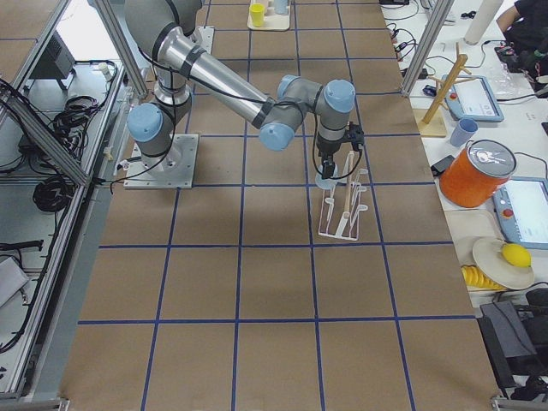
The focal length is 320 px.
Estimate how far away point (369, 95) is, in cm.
140.7
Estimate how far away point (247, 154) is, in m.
1.25
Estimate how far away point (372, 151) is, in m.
1.25
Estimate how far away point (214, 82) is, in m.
0.71
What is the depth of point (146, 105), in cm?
104.6
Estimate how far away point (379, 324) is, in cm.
93.5
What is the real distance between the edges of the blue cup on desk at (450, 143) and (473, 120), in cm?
11.8
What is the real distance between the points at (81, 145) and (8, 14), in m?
0.76
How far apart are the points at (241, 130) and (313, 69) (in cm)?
50.0
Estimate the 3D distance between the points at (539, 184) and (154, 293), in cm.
145.8
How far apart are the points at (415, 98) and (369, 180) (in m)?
0.60
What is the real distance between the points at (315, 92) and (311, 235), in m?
0.49
